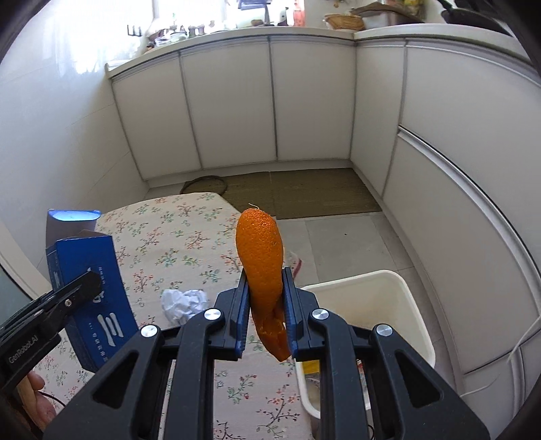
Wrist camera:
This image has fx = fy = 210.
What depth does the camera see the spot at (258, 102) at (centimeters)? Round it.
Roughly 85 cm from the viewpoint.
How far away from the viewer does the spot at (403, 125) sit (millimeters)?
Approximately 526 mm.
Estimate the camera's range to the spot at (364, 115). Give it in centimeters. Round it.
Roughly 78 cm.
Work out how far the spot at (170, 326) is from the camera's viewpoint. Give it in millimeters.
Looks like 294 mm.
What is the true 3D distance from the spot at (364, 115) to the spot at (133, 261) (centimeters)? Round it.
I'd say 102 cm.
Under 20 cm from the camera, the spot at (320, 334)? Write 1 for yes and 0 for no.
1
